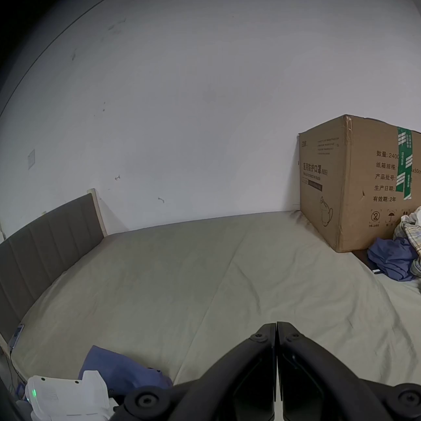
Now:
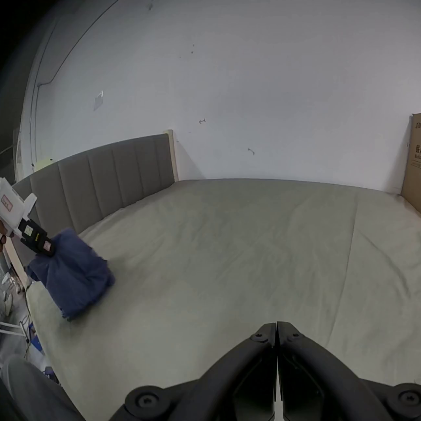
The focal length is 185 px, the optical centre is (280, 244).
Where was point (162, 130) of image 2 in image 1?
[86, 190]
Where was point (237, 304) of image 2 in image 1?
[140, 335]
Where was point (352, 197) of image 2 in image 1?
[245, 227]
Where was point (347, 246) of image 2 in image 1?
[220, 279]
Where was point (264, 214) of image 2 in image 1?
[165, 262]
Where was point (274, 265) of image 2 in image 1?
[163, 305]
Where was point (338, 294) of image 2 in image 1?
[201, 319]
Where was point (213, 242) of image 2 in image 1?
[128, 294]
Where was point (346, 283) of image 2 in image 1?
[209, 310]
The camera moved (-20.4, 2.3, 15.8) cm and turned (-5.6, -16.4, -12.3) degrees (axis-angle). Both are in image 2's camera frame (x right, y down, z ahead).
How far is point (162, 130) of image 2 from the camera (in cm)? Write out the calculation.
Same point in image 1: (86, 190)
Lens distortion: too large to triangulate
Depth by eye ≈ 101.2 cm
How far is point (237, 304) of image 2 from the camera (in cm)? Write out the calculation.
Same point in image 1: (140, 335)
Lens distortion: too large to triangulate
Depth by eye ≈ 28.9 cm
